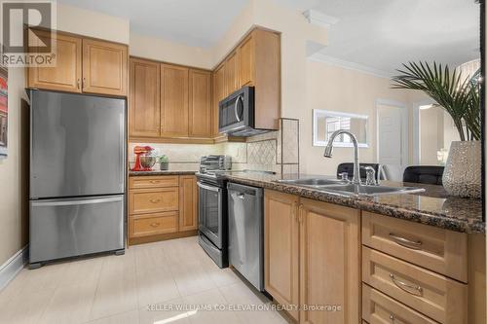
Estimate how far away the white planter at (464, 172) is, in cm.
100.3
